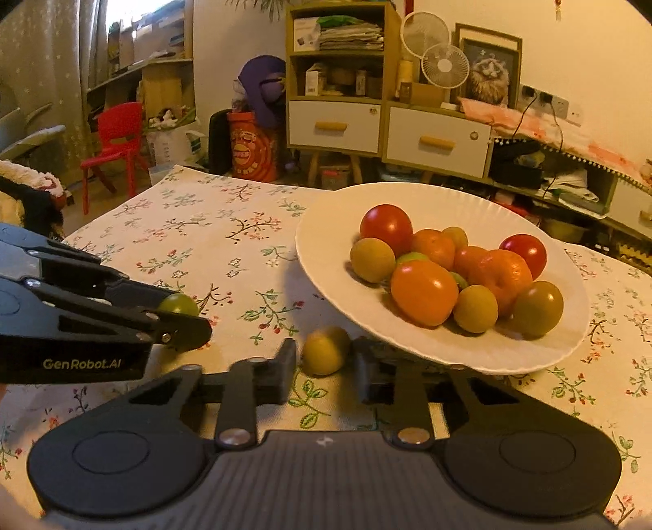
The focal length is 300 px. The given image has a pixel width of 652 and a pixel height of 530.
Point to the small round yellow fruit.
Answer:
[324,350]

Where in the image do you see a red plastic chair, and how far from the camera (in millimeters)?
(116, 140), 1221 millimeters

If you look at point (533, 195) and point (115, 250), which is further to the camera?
point (533, 195)

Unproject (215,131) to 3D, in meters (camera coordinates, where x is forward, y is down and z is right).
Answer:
(1.184, -0.649, -0.484)

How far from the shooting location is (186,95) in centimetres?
145.7

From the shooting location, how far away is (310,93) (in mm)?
998

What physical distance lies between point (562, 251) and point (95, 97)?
8.225 feet

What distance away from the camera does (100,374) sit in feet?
0.27

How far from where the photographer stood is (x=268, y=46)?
114.1 cm

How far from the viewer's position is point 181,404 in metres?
0.06

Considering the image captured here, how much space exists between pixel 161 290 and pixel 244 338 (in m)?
0.06

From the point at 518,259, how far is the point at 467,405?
0.417ft

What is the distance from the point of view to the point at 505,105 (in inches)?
36.06

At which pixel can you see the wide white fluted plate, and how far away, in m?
(443, 195), 0.259 m

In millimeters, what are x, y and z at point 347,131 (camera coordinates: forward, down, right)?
(1016, -531, 86)

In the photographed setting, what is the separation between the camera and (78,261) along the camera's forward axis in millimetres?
126

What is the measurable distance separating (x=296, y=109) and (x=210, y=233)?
3.173 ft

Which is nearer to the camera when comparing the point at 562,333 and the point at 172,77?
the point at 562,333

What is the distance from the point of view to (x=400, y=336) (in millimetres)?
125

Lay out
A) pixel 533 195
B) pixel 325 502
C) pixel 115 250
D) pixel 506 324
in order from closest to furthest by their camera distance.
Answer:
1. pixel 325 502
2. pixel 506 324
3. pixel 115 250
4. pixel 533 195
